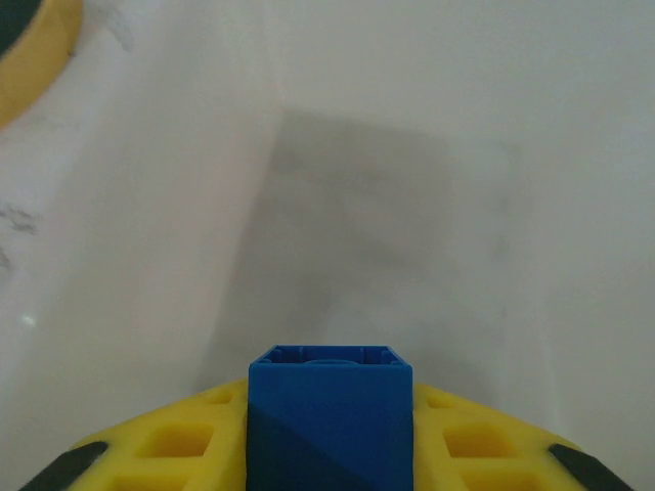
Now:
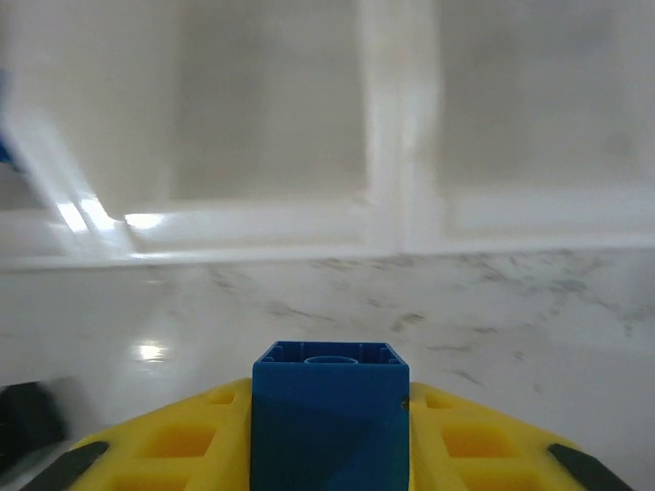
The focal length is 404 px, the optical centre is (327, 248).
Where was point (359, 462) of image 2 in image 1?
moved
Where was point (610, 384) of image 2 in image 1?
out of view
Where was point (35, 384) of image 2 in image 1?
out of view
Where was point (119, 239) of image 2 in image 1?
out of view
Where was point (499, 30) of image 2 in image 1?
out of view
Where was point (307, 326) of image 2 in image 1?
out of view
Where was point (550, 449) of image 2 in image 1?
on the gripper
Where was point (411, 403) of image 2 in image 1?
on the gripper
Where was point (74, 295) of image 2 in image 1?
out of view
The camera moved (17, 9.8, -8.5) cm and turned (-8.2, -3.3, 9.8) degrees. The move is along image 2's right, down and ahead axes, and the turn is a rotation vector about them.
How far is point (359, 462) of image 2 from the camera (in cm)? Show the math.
Match in image 1: it moved, so can't triangulate
Estimated depth ≈ 7.9 cm
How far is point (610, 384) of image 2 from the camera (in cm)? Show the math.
Match in image 1: out of view, so can't triangulate
Estimated depth ≈ 16.4 cm
